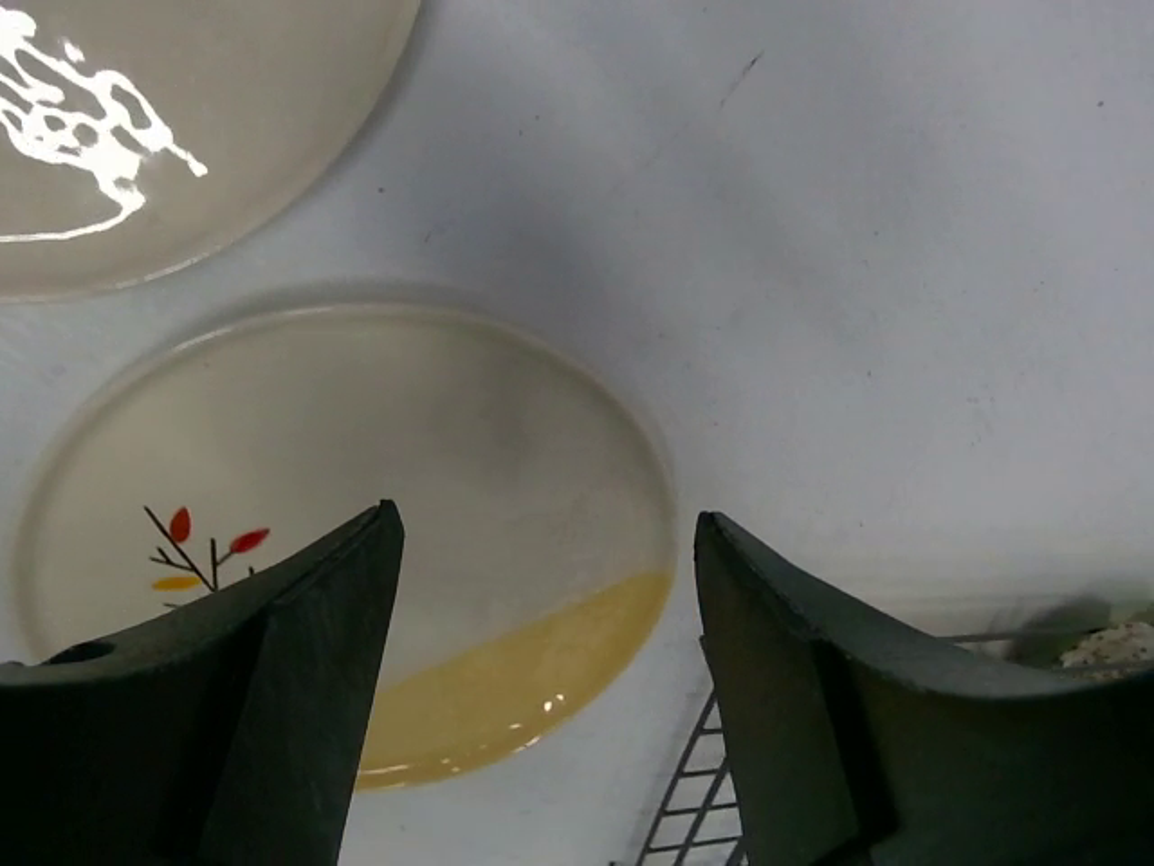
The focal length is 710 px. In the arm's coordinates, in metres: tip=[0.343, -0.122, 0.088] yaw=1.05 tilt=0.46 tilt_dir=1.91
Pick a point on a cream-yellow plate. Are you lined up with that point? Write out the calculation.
Cream-yellow plate: at (415, 469)
Going straight down, the gripper lands at: (479, 370)
Error right in the image ≈ -0.023 m
Error up in the image ≈ -0.033 m
Image right, in the arm's axes = (cos(yaw), sin(yaw)) = (cos(1.05), sin(1.05)) = (0.498, 0.867)
Image up, in the arm's axes = (-sin(yaw), cos(yaw)) = (-0.867, 0.498)
Move = error right · image right + error up · image up = -0.023 · (0.498, 0.867) + (-0.033) · (-0.867, 0.498) = (0.017, -0.036) m
Target = tip + move = (0.343, -0.122) + (0.017, -0.036) = (0.360, -0.158) m
Length of the move = √(0.017² + (-0.036)²) = 0.040 m
Lined up (within 0.02 m)? 0.040 ≥ 0.02, so no
